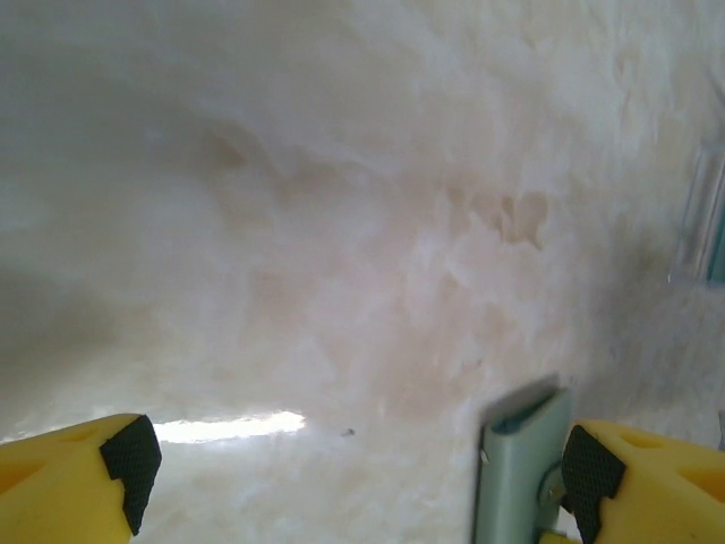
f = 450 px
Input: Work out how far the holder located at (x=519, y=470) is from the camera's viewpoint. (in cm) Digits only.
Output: 22.8
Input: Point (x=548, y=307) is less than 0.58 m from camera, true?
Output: yes
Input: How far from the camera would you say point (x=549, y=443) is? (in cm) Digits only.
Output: 24.8
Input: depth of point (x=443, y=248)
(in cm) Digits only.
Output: 18.2
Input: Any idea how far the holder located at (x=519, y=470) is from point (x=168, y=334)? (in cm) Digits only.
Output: 19.2
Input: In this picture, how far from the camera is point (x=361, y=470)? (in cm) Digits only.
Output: 17.9
